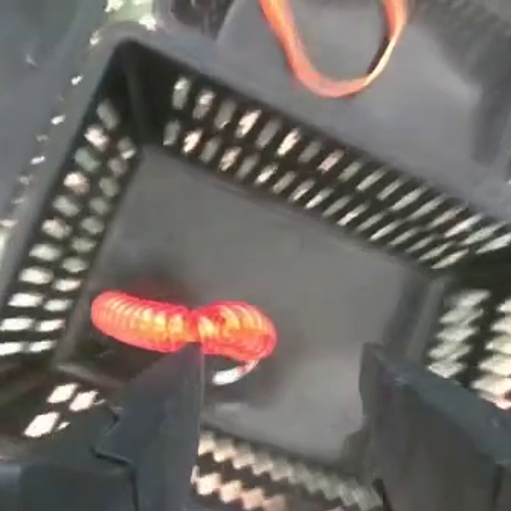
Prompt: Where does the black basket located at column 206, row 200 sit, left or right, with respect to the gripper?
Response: left

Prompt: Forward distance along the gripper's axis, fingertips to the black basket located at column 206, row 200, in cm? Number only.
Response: 8.2

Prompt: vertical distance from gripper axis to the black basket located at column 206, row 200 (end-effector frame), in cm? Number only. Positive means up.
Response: 1.9

